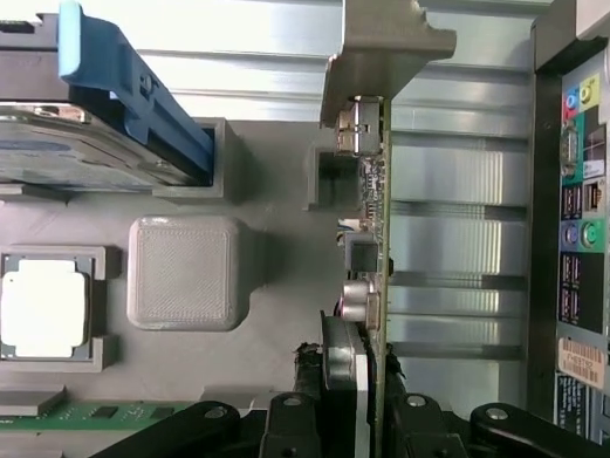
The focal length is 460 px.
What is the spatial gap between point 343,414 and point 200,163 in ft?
0.41

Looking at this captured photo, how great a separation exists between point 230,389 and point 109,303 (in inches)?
3.16

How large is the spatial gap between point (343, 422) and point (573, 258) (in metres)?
0.17

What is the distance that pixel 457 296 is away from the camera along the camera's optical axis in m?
0.26

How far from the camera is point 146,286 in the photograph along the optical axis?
0.377 feet

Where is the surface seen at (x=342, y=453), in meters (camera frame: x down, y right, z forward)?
(0.059, 0.010, 0.119)

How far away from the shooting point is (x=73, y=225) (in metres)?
0.26

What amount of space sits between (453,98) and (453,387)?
0.16 m

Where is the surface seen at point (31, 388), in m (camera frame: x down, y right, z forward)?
(0.085, -0.147, 0.251)

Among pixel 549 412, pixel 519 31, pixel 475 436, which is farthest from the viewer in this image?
pixel 519 31

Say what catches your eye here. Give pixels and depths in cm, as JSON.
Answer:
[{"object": "green memory stick", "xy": [68, 415], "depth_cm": 23.7}, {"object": "gpu", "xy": [375, 233], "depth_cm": 13.4}, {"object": "square processor", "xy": [43, 306], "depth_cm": 23.9}, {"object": "blue label", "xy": [583, 234], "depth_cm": 22.1}]

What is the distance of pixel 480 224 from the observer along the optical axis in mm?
258

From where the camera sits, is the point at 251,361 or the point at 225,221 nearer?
the point at 225,221

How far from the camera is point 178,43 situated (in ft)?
0.88

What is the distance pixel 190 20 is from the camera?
0.27m

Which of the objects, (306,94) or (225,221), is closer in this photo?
(225,221)

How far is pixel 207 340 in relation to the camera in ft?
0.83

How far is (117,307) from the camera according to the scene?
0.25 meters
